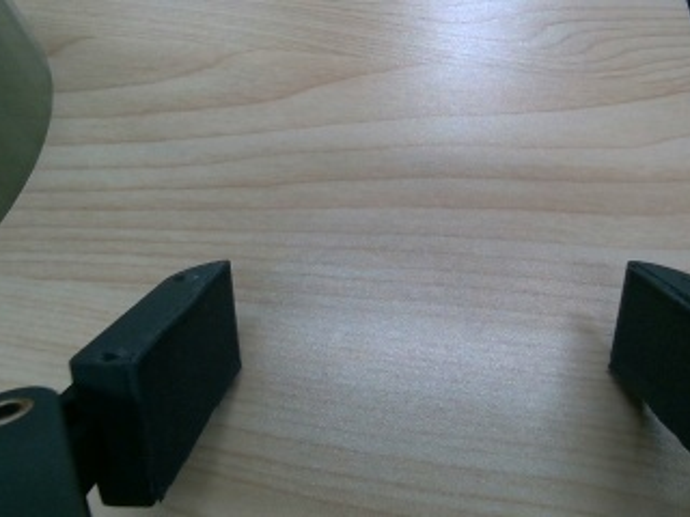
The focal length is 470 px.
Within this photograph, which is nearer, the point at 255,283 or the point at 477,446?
the point at 477,446

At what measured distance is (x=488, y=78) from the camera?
140mm

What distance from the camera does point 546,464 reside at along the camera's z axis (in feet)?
0.290

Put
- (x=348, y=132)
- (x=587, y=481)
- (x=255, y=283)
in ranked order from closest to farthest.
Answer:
(x=587, y=481) < (x=255, y=283) < (x=348, y=132)

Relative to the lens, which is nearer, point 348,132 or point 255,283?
point 255,283

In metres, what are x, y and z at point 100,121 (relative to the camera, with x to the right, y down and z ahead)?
(-0.070, -0.040, 0.142)

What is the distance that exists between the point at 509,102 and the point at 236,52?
3.44 inches

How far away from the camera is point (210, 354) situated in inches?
3.14

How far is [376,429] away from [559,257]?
59 millimetres

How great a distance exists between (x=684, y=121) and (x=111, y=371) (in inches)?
6.01

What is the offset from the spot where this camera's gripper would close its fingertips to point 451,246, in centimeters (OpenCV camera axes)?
(0.7, -0.9, 0.2)

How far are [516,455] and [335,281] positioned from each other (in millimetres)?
54

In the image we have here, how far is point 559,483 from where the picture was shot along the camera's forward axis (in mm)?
86

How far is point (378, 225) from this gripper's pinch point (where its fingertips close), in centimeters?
1.9

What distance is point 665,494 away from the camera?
8.4cm

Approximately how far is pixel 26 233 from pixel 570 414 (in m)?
0.135

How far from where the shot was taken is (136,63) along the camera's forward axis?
0.153m

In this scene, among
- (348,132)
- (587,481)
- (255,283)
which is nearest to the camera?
(587,481)

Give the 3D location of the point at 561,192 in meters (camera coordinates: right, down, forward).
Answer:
(0.057, -0.017, 0.118)

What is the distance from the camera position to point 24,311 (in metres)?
0.114

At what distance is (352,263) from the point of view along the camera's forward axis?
113mm

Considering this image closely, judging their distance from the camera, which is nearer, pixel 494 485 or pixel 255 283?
pixel 494 485

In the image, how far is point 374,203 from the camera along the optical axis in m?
0.121

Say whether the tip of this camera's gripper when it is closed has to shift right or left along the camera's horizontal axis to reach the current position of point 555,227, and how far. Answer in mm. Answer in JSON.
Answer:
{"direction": "right", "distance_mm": 34}

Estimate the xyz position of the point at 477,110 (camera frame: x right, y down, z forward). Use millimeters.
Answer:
(39, -43, 134)

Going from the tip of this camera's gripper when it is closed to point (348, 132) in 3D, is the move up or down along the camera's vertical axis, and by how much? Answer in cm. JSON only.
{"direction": "up", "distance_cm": 4.2}

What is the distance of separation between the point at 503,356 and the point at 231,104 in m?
0.104
